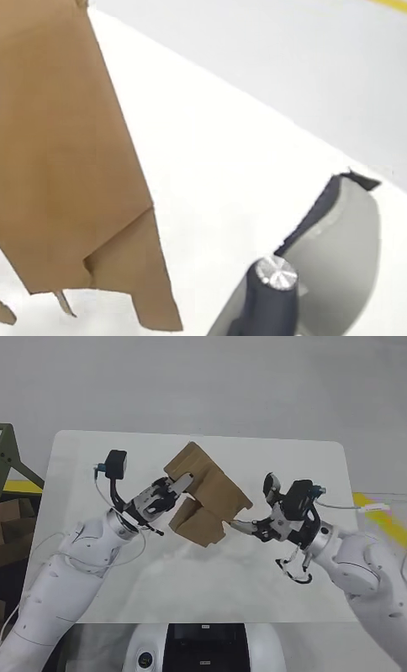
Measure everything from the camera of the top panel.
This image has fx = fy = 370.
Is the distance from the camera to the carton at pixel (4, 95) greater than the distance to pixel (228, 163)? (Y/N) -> N
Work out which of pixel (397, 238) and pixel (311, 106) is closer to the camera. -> That's pixel (397, 238).
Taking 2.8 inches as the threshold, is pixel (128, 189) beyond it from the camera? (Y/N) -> Y
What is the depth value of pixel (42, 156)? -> Somewhere near 5.4 inches.
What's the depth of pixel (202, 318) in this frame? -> That's 14.6 inches.
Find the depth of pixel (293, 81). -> The camera is 63.7 inches from pixel (293, 81).
